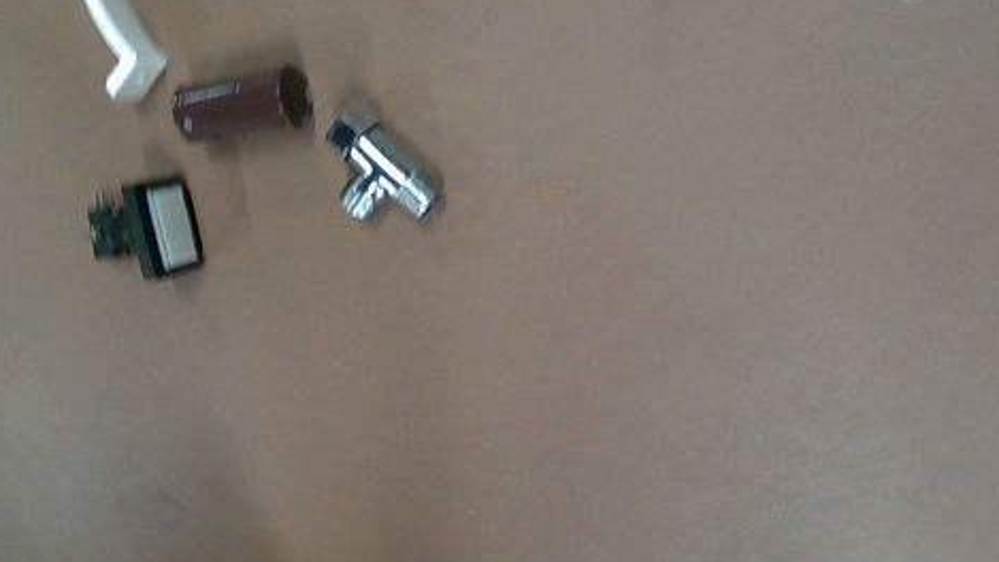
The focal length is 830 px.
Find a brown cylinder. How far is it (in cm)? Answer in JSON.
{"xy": [241, 103], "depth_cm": 38.6}
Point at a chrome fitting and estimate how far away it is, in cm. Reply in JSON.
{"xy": [378, 171], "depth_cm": 38.3}
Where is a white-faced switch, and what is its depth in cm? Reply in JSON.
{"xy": [150, 230], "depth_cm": 41.8}
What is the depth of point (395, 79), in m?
0.385
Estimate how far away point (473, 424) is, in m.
0.435
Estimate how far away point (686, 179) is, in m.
0.361
